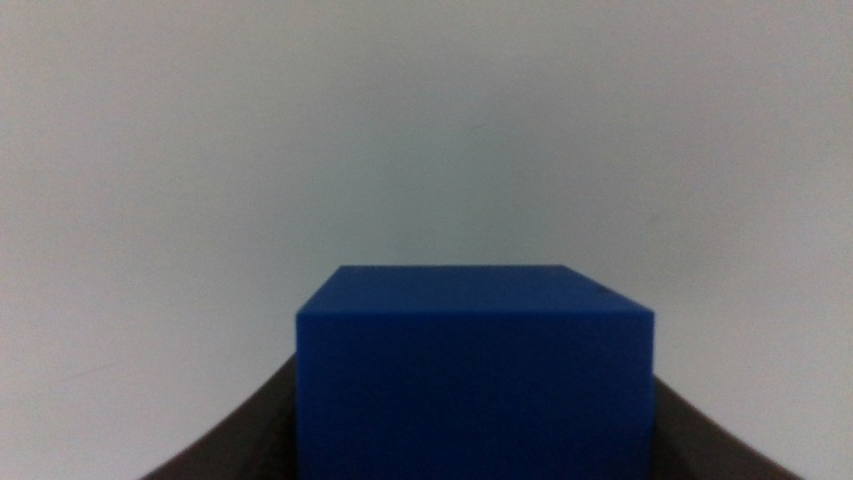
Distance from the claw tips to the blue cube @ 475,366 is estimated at 3.1 centimetres.
